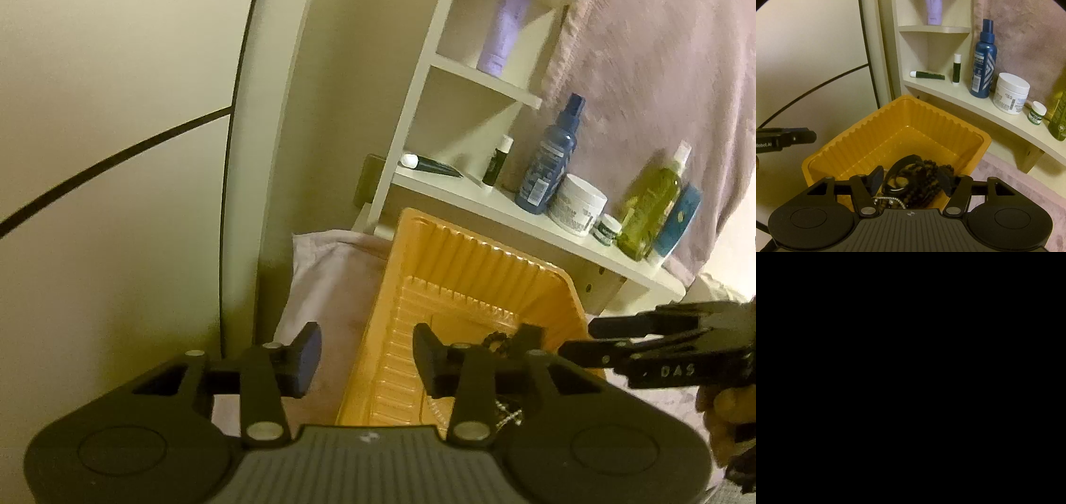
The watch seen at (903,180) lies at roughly 211 millimetres from the camera.
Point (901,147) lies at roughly 300 millimetres from the camera.
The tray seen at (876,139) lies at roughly 296 millimetres from the camera.
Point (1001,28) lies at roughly 169 millimetres from the camera.
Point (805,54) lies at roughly 287 millimetres from the camera.
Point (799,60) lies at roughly 283 millimetres from the camera.
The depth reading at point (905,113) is 324 millimetres.
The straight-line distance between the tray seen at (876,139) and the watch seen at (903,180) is 119 millimetres.
